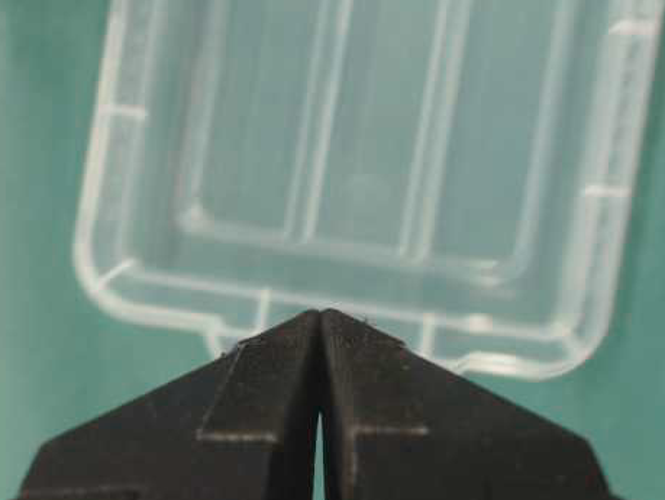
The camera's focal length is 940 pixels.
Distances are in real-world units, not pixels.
Query: Please estimate how far the spot at x=38, y=361 lies from the spot at x=478, y=109. A rough figure will do. Tell me briefly.
Result: I get 178 millimeters.
Query: please estimate depth for the spot at x=107, y=136
A rough figure will do. Tell me briefly.
Result: Close to 326 millimeters.
Query: Distance of the spot at x=478, y=109 from the lens? A rough figure will do. Tell me briefly.
Result: Roughly 331 millimeters from the viewpoint.
Query: Find the distance between the spot at x=468, y=339 and the camera. A rough figure will do. Tell me briefly.
Result: 336 millimeters or so.
